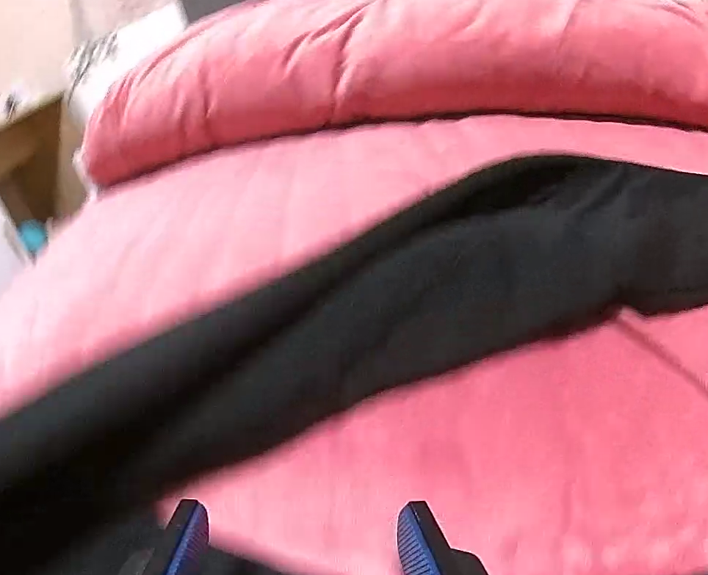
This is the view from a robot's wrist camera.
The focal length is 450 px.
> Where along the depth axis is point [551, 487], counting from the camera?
About 14.7 centimetres.
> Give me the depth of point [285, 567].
About 13.7 centimetres.
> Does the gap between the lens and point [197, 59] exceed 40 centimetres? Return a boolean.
True
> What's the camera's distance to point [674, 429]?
About 15.3 centimetres.
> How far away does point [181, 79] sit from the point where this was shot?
About 52.9 centimetres.
